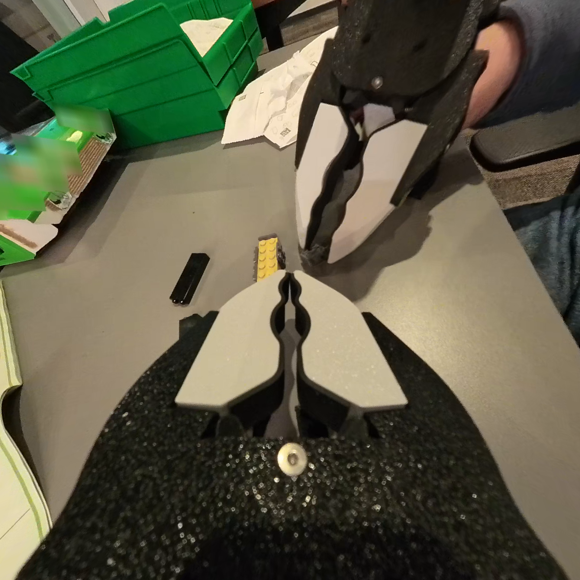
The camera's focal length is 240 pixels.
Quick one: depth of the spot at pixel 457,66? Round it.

0.11 m or so.

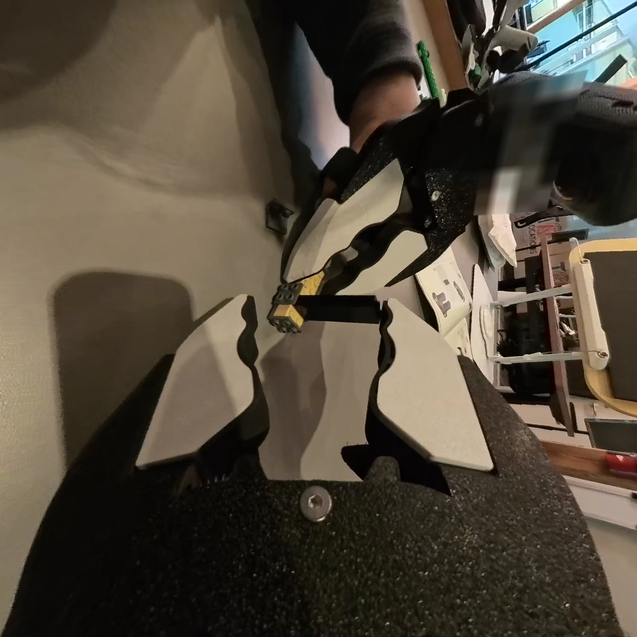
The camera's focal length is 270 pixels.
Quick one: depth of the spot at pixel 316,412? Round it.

0.19 m or so.

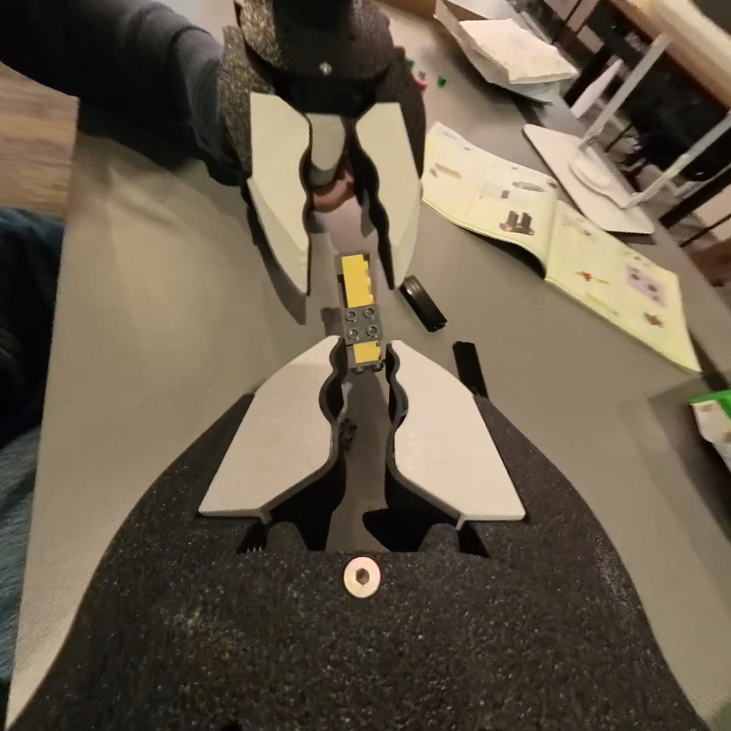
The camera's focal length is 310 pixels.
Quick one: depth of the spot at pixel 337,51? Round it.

0.15 m or so.

